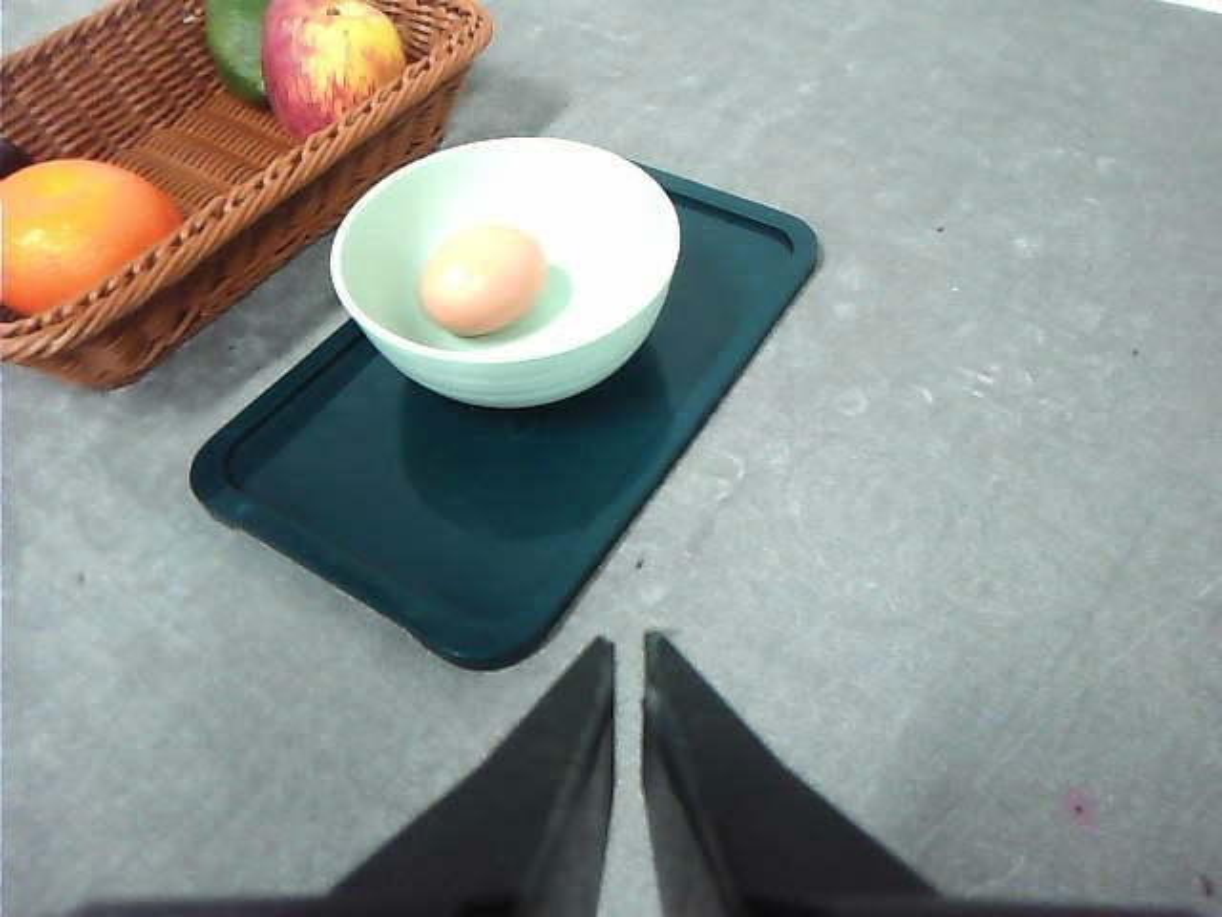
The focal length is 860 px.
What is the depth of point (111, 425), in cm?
36.5
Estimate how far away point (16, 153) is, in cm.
41.9
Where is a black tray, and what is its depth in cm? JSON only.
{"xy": [459, 518], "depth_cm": 32.8}
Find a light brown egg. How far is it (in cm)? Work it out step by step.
Position in the image: (482, 279)
Edges: (428, 315), (537, 242)
Size in pixels = √((537 − 428)² + (315 − 242)²) = 131 px
Physical size ≈ 5.6 cm
Depth = focal length × physical size / size in pixels = 860 × 5.6 / 131 = 36.8 cm
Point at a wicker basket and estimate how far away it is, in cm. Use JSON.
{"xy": [191, 180], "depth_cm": 45.9}
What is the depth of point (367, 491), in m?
0.337
